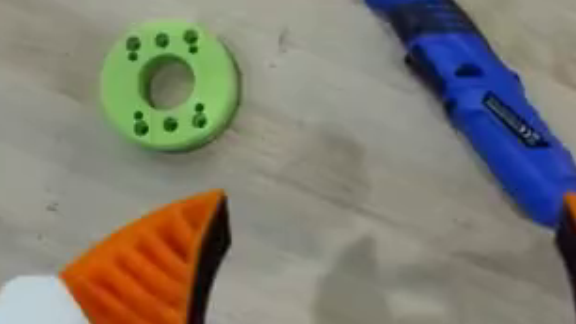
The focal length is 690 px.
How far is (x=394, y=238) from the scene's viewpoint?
467mm

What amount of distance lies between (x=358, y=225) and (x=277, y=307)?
0.256ft

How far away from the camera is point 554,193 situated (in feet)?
1.365

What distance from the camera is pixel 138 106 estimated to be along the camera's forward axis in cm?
47.6

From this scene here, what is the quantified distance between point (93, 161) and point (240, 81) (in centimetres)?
11.4

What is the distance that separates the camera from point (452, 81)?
1.436 feet

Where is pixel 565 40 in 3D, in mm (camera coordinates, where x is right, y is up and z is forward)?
(198, 87, 473)

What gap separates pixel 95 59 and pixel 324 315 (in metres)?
0.240

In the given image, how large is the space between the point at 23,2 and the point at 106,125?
10.8 centimetres

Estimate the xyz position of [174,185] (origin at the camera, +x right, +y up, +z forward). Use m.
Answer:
(-0.077, -0.016, 0.487)

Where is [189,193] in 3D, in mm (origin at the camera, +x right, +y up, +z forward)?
(-66, -22, 485)

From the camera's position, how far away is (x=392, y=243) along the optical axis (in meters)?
0.466

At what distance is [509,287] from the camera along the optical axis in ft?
1.490

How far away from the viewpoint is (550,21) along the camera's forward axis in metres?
0.476

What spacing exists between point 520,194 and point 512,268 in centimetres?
5.8

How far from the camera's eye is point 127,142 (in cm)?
49.5

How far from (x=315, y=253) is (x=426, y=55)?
153 millimetres

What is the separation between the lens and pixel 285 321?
467 mm
